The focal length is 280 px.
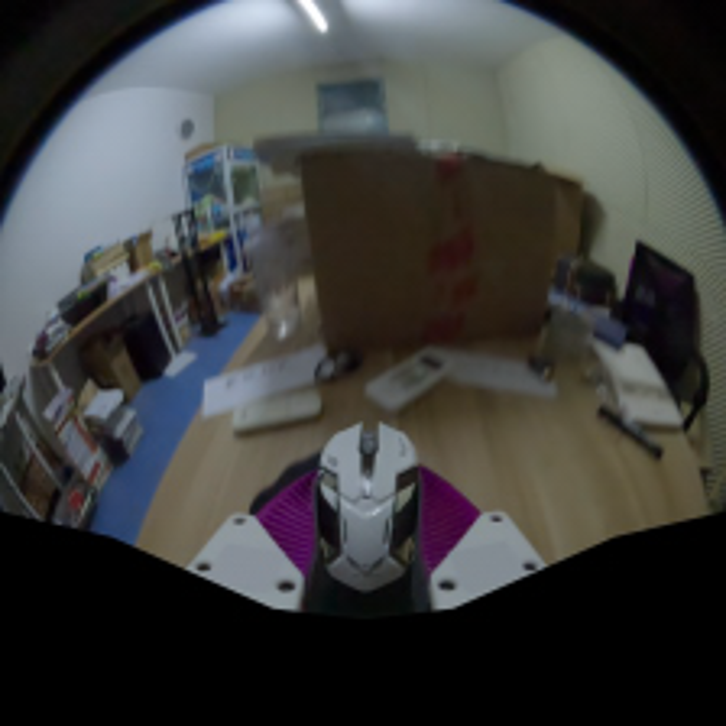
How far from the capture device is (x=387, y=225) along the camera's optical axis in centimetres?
34.7

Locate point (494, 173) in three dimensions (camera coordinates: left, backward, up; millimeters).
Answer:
(-187, -304, 270)

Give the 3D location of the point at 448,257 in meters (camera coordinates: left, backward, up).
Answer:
(-0.123, -0.378, 0.151)

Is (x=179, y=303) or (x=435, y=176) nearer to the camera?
(x=435, y=176)

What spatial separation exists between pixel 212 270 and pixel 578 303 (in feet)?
10.223

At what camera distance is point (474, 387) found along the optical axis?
14.70 inches

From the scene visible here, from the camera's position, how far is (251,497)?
255 mm

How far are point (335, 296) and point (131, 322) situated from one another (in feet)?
6.643

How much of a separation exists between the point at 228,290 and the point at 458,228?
260.3 centimetres

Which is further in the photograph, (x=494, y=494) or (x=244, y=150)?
(x=244, y=150)

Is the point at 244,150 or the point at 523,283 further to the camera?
the point at 244,150

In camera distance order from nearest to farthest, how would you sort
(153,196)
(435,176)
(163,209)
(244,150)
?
(435,176)
(153,196)
(163,209)
(244,150)

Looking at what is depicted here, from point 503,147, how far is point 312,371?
400.7cm

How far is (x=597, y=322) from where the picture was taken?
0.459 m

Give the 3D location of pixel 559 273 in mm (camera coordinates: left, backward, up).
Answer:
(-1296, -1477, 585)

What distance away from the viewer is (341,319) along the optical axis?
42.4 centimetres

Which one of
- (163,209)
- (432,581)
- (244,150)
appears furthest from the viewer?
(244,150)

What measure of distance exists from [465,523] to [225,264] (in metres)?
3.265

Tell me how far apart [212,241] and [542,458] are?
308.8cm

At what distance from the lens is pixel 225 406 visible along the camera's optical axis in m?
0.378

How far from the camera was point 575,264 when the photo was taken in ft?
4.251

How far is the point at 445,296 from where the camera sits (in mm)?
414

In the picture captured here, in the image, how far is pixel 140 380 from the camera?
166.9 cm
